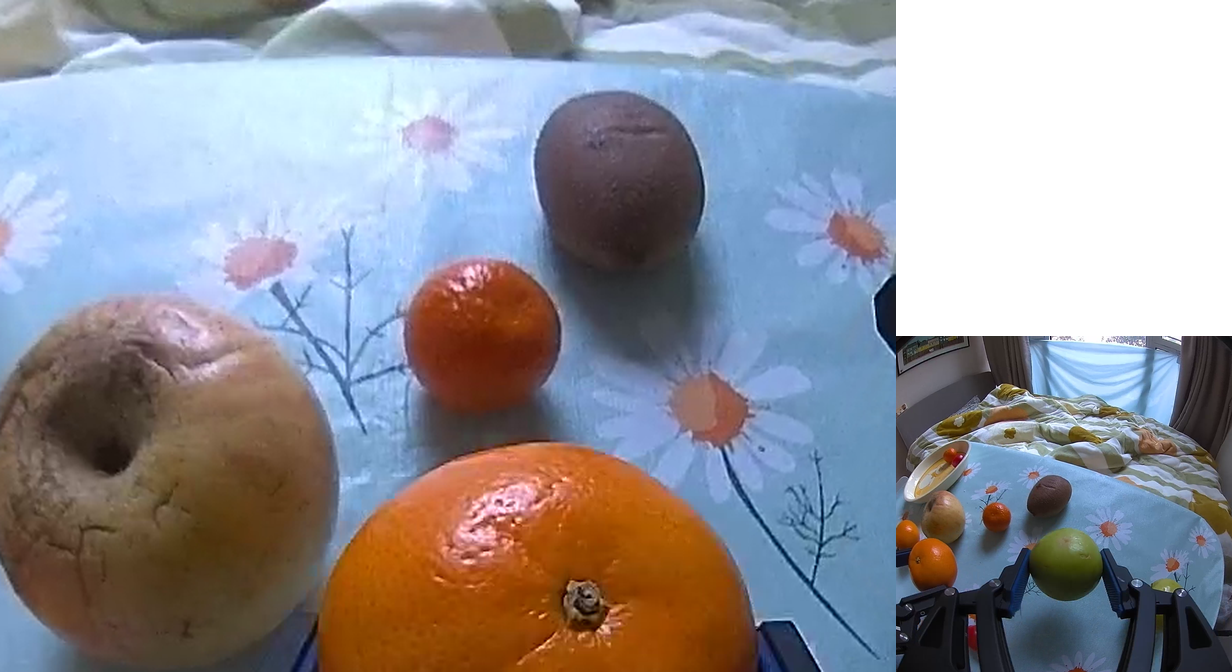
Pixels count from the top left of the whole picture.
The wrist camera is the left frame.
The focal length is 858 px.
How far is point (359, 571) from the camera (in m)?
0.100
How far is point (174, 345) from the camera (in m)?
0.140
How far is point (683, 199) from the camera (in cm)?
23.2
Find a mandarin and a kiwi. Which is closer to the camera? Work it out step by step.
Mandarin: pixel (482, 338), depth ≈ 19.4 cm
Kiwi: pixel (621, 177), depth ≈ 22.5 cm
Comparison: 19.4 < 22.5
Closer: mandarin
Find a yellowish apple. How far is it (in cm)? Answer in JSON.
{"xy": [155, 477], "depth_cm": 13.1}
